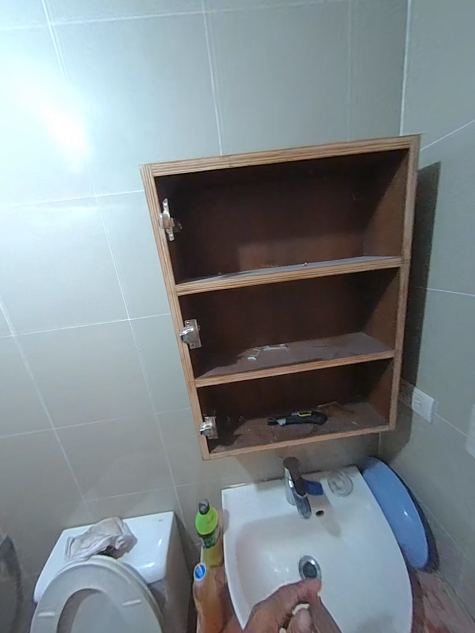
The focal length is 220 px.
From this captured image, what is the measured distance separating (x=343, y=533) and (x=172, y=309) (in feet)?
2.75

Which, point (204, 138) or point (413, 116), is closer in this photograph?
point (413, 116)

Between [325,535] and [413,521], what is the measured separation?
26.0cm

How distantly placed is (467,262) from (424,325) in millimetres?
166

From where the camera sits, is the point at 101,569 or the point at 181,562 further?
the point at 181,562

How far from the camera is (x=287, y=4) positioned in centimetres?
43.8

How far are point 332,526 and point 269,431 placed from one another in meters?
0.41

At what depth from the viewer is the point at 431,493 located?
1.869 feet

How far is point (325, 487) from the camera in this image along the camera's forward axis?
2.368ft

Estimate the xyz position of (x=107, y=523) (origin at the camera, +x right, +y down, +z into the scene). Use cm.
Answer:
(-43.9, 70.1, 73.4)

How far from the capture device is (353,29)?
452mm

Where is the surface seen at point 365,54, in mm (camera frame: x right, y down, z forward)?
(277, -568, 471)

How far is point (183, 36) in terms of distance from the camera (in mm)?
453

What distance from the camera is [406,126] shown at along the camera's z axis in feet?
1.65

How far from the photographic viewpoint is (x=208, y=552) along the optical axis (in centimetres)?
67.6

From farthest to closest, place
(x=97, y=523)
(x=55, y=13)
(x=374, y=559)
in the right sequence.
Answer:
(x=97, y=523), (x=374, y=559), (x=55, y=13)

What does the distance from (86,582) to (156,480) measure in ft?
0.89

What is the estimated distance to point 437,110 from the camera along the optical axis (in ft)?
1.44

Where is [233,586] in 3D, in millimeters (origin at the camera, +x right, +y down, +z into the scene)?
(-11, 687, 552)

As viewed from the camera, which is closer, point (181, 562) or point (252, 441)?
point (252, 441)

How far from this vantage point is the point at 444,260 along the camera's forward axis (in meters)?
0.46

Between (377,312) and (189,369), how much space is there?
1.574 feet

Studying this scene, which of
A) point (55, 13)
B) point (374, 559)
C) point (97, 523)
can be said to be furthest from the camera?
point (97, 523)
